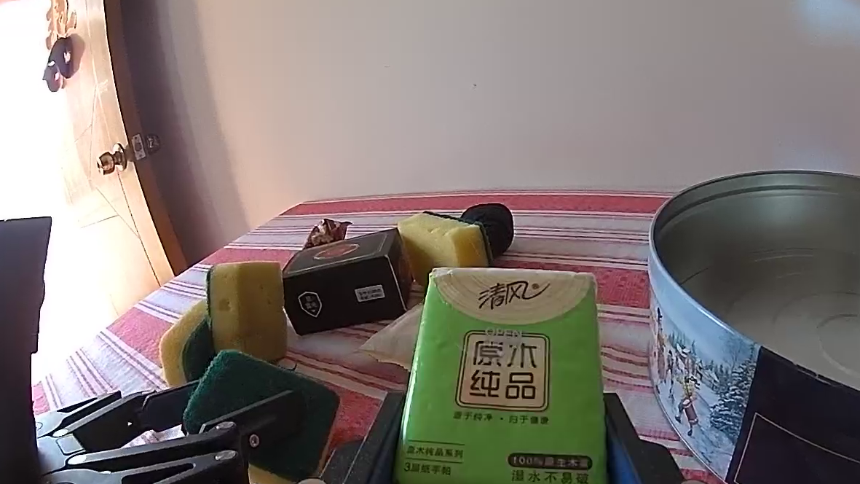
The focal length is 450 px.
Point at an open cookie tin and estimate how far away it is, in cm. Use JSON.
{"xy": [858, 369], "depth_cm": 18.5}
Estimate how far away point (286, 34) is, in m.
0.546
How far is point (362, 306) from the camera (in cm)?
29.3
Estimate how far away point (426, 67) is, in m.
0.502
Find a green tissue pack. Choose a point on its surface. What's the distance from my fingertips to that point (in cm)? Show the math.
Where the fingertips would meet: pixel (501, 410), depth ≈ 12.9 cm
Green tissue pack: pixel (502, 391), depth ≈ 10.4 cm
Forward = object depth − fingertip depth = 10.4 − 12.9 = -2.5 cm
Right of the fingertips ≈ 0.0 cm
Down from the fingertips ≈ -1.2 cm
Total distance = √(forward² + right² + down²) = √((-2.5)² + 0.0² + (-1.2)²) = 2.8 cm
